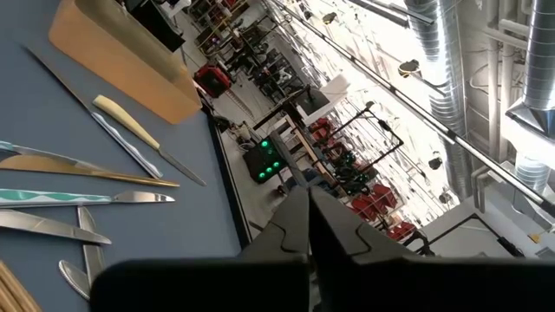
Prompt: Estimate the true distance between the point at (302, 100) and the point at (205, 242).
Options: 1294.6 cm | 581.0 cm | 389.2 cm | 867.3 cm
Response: 389.2 cm

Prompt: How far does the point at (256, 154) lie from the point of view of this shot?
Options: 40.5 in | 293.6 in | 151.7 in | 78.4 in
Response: 151.7 in

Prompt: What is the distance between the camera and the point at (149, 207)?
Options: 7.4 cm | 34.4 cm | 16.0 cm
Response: 34.4 cm

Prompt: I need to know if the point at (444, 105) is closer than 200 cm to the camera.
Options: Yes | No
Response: No

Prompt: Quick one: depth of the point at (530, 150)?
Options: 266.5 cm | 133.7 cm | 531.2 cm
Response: 266.5 cm

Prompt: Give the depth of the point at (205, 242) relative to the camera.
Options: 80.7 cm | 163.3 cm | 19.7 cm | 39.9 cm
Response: 39.9 cm

